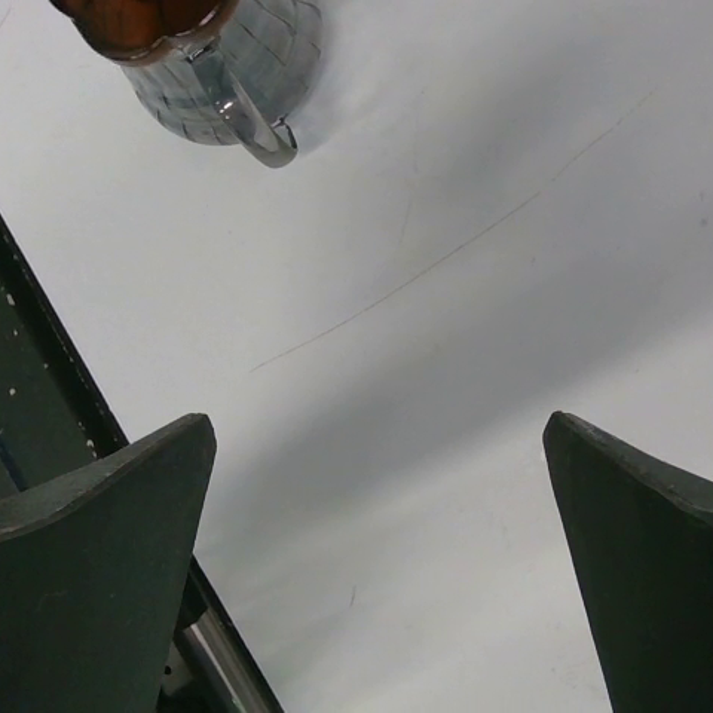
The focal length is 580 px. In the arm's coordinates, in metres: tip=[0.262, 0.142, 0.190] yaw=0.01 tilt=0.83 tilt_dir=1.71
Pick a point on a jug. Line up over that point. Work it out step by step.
Jug: pixel (219, 70)
Where the gripper would land: (426, 368)
Gap right in the picture ≈ -0.081 m
Gap up in the picture ≈ 0.132 m
Picture right, in the arm's axes = (cos(yaw), sin(yaw)) = (cos(0.01), sin(0.01)) = (1.000, 0.010)
Picture up, in the arm's axes = (-sin(yaw), cos(yaw)) = (-0.010, 1.000)
Move = gap right × picture right + gap up × picture up = -0.081 × (1.000, 0.010) + 0.132 × (-0.010, 1.000) = (-0.082, 0.131) m
New position = tip + move = (0.262, 0.142) + (-0.082, 0.131) = (0.180, 0.273) m
Distance to move = √((-0.082)² + 0.131²) = 0.155 m
Lined up already (within 0.02 m)? 0.155 ≥ 0.02, so no
